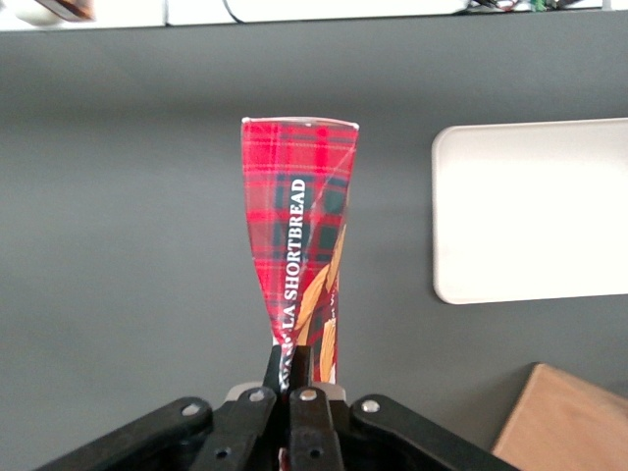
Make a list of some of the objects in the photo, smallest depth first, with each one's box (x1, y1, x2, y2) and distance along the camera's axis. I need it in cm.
1. brown wooden board: [493, 363, 628, 471]; 52.0 cm
2. white rectangular tray: [433, 119, 628, 304]; 57.1 cm

